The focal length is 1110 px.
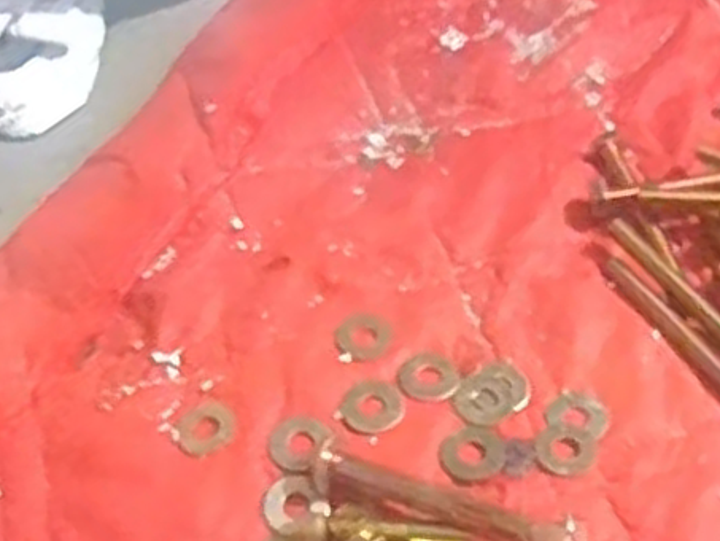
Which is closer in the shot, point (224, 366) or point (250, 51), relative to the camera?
point (224, 366)

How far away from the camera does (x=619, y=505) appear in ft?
1.344

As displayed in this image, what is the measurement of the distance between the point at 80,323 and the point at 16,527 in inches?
3.69

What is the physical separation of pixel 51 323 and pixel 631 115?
0.291m

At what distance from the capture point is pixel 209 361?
0.461m

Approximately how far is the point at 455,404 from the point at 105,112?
0.264m

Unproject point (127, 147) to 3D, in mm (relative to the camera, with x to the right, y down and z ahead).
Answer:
(-112, -59, 540)

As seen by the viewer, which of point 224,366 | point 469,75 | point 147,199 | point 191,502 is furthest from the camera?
point 469,75

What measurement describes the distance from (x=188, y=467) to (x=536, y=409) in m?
0.139

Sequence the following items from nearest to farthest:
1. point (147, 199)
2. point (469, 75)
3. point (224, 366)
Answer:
1. point (224, 366)
2. point (147, 199)
3. point (469, 75)

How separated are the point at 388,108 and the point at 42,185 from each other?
0.177 metres

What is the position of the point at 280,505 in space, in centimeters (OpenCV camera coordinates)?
(-3.0, 8.8, 41.2)

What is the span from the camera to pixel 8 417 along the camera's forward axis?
0.450 m

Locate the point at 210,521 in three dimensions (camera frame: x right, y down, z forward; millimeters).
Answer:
(-56, 93, 410)

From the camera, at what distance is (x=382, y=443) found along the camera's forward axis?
42.9 cm

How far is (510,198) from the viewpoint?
1.671 feet

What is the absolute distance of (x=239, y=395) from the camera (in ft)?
1.472

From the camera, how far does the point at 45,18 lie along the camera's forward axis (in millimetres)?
586

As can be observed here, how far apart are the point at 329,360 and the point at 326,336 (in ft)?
0.042

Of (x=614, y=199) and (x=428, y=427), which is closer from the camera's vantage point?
(x=428, y=427)

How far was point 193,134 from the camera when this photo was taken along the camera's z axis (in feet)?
1.765

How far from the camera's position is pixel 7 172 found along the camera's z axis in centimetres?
56.2
